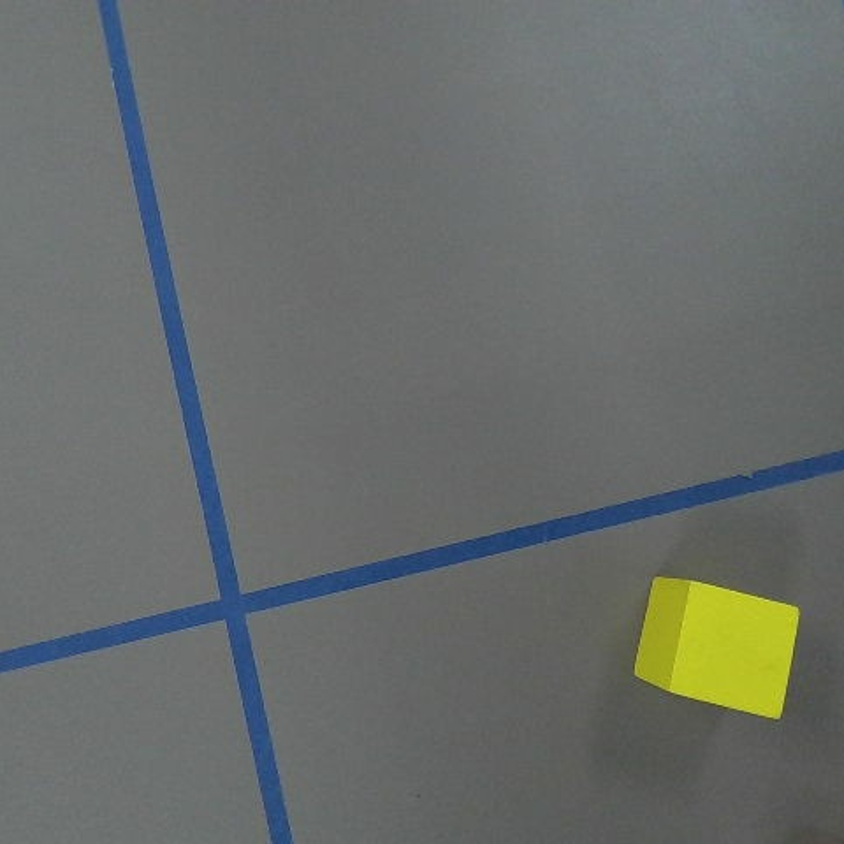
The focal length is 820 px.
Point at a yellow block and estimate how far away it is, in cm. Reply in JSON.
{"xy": [718, 646], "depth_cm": 35.6}
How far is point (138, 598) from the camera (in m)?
0.41
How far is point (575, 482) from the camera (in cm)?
41.5
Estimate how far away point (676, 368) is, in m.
0.42
